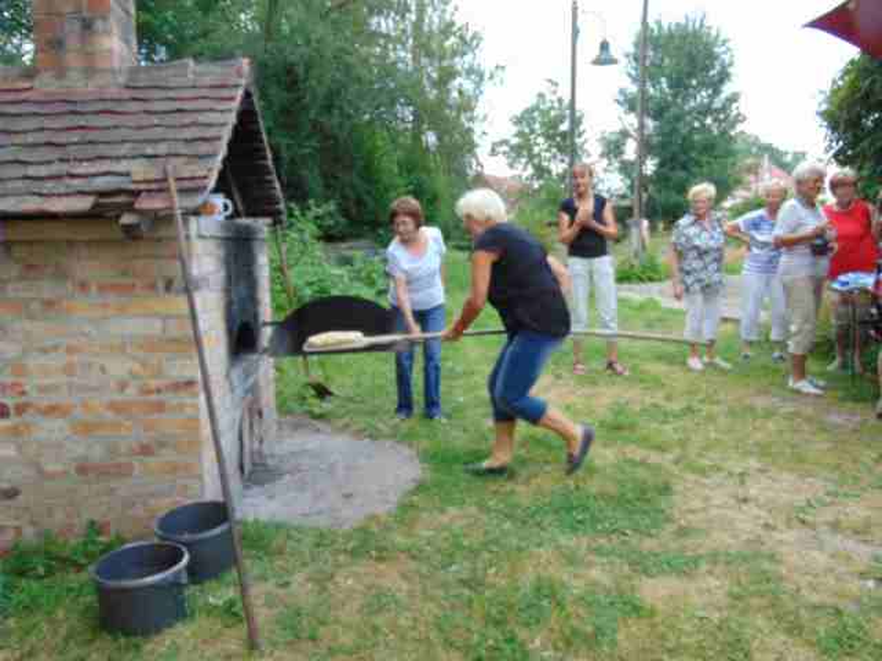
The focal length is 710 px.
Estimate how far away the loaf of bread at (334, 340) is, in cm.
415.6
